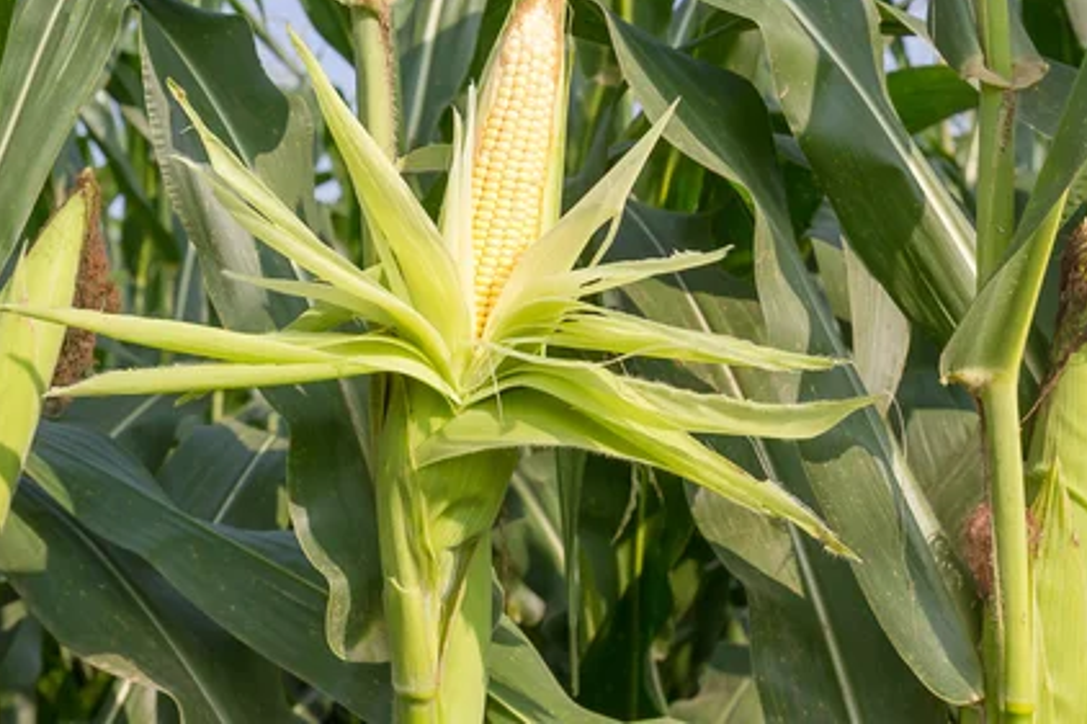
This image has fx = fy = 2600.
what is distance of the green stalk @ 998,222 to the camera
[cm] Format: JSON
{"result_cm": 115.0}
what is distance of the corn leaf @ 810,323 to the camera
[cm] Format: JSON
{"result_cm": 120.8}
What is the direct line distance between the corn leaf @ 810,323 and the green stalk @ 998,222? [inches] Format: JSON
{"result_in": 4.1}
